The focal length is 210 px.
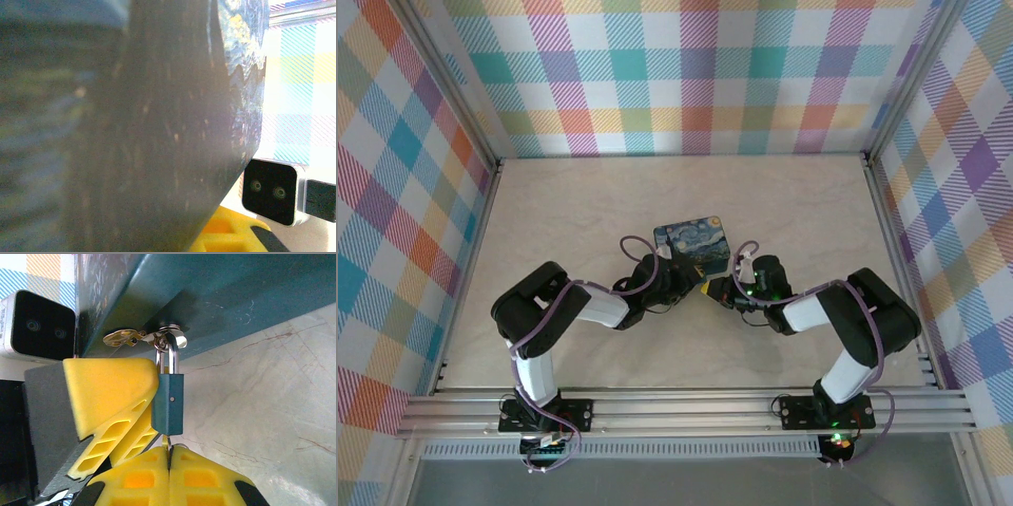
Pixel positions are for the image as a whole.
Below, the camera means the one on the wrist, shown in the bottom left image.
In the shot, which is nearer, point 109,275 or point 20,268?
point 109,275

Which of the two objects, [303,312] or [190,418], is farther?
[190,418]

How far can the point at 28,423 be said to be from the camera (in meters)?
0.107

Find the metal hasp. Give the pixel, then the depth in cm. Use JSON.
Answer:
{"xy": [168, 338], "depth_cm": 8.5}

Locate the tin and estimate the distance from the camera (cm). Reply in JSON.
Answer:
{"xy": [236, 301], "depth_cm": 6.6}

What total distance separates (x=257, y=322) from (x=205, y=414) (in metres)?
0.071

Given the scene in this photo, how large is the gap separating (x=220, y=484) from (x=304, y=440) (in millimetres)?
46

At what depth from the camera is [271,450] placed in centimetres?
9.7

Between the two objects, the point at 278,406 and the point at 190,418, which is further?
the point at 190,418

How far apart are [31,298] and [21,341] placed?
0.097 feet

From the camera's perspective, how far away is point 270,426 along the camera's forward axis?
9.7 cm

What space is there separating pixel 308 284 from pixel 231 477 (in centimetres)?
6.3

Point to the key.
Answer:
(169,441)

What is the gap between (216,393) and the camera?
0.129m

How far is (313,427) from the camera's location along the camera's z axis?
0.265ft

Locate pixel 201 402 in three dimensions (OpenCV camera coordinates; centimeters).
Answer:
(2.5, 1.5, 14.3)

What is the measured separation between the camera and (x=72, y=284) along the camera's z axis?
656 millimetres

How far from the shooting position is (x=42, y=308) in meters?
0.138

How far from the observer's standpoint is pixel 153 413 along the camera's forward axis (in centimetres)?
9.1

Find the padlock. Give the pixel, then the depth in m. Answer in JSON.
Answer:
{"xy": [168, 403], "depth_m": 0.084}

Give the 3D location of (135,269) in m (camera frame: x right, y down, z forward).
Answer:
(-0.007, -0.027, 0.049)
